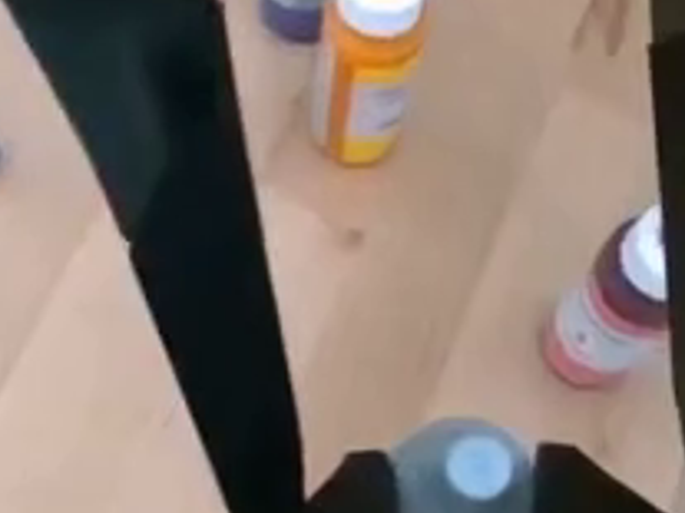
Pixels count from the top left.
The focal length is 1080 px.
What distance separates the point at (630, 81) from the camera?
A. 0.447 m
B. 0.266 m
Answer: A.
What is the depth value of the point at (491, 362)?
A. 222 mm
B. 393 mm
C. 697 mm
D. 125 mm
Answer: B.
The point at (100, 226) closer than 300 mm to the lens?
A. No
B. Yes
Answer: A.
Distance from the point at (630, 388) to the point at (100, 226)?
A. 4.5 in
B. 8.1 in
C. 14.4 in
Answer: B.
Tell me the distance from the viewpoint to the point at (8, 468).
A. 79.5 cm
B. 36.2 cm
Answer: B.
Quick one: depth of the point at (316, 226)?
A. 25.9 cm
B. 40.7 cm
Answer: B.
